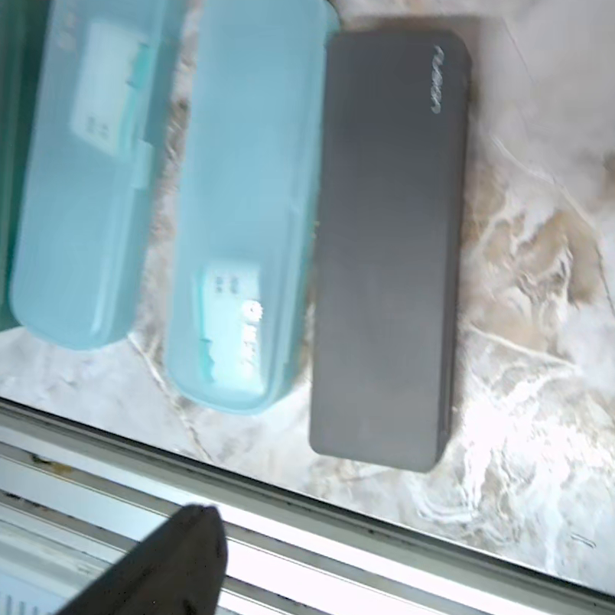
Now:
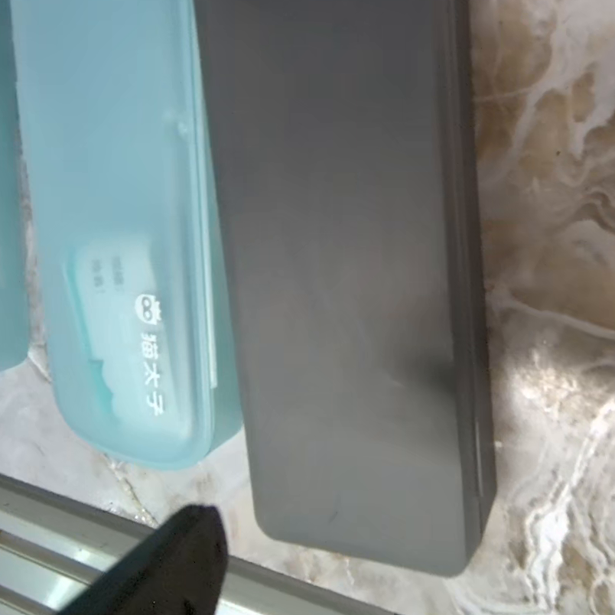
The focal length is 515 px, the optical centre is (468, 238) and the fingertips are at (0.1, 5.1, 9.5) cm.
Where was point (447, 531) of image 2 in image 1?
[425, 449]
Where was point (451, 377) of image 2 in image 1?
[438, 365]
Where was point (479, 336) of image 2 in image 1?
[452, 344]
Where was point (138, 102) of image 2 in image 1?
[266, 188]
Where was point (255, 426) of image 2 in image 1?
[317, 382]
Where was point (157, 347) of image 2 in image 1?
[255, 335]
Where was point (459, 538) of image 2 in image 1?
[431, 455]
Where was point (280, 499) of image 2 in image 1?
[325, 426]
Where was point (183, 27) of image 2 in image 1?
[307, 154]
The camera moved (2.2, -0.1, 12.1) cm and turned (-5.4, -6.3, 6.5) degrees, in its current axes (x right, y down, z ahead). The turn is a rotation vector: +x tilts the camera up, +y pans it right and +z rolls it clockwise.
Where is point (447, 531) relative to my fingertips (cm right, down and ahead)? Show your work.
Match in image 1: (425, 449)
Lens distortion: small
With the camera's turn undone = (425, 449) rotated by (5.4, 6.3, -6.5) degrees = (503, 394)
Shift in y = 394 - 531 = -137 px
Pixels from centre = 394 - 238 = 156 px
Depth = (focal length × move down - pixels from centre × move ahead) / shift = (515 × (-0.1) - 156 × 12.1) / (-137) = (-51.5 - 1887.6) / (-137) = -1939.1 / (-137) = 14.2 cm
Right of the camera ≈ -0.6 cm
Down from the camera ≈ 7.5 cm
Offset = (right, down, depth) - fingertips = (-0.6, 7.5, 14.2) - (0.1, 5.1, 9.5) = (-0.7, 2.4, 4.7) cm
Between the fingers? no
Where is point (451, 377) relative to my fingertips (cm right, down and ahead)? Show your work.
Match in image 1: (438, 365)
Lens distortion: small, but non-square pixels can throw off triangulation
Estimated depth ≈ 12.6 cm
Right of the camera ≈ -0.4 cm
Down from the camera ≈ 3.2 cm
Offset = (right, down, depth) - fingertips = (-0.4, 3.2, 12.6) - (0.1, 5.1, 9.5) = (-0.5, -1.9, 3.1) cm
Between the fingers? no
